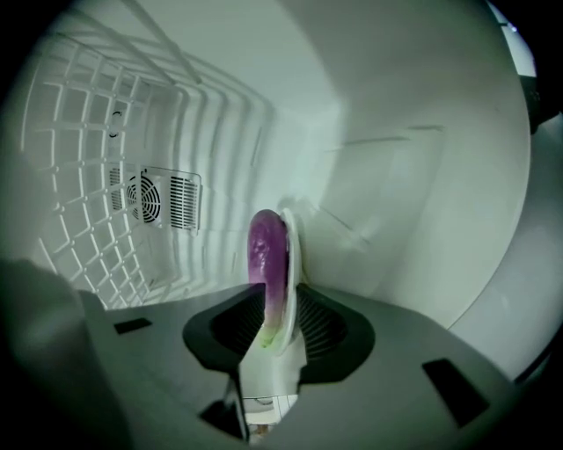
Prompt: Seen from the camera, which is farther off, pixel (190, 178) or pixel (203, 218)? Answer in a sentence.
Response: Pixel (203, 218) is deeper.

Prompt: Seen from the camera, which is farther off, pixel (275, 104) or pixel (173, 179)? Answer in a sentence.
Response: Pixel (173, 179) is deeper.

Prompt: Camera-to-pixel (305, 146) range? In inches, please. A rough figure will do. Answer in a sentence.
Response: It's roughly 7 in from the lens.

